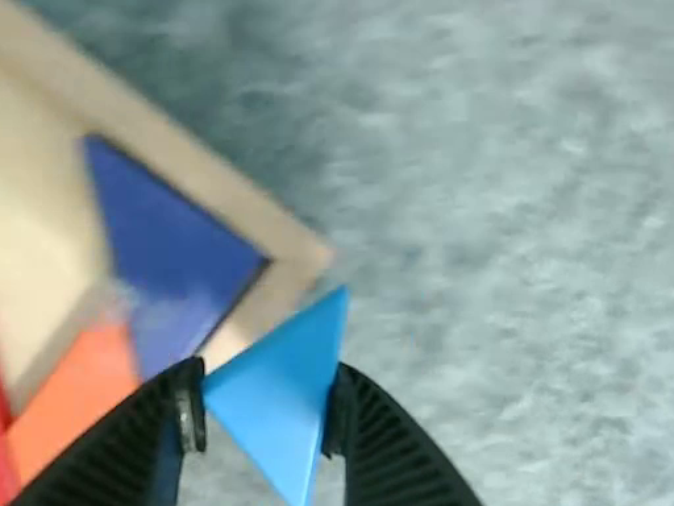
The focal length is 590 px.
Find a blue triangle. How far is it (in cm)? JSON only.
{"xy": [269, 394], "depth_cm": 11.2}
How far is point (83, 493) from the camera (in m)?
0.09
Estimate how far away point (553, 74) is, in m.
0.14
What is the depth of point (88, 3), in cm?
13.3
